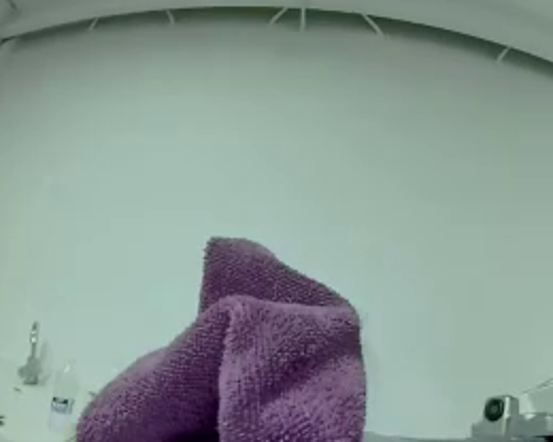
The surface at (403,330) — depth? -> 106 cm, roughly.
distance from camera to the surface at (379,362)? -> Somewhere near 102 cm.
Now determine: the surface at (77,209) or the surface at (326,324), which is farther from the camera? -> The surface at (77,209) sits farther back.
Range to the surface at (162,290)? -> About 118 cm.
How far back from the lens is the surface at (39,317)? -> 118 cm, roughly.
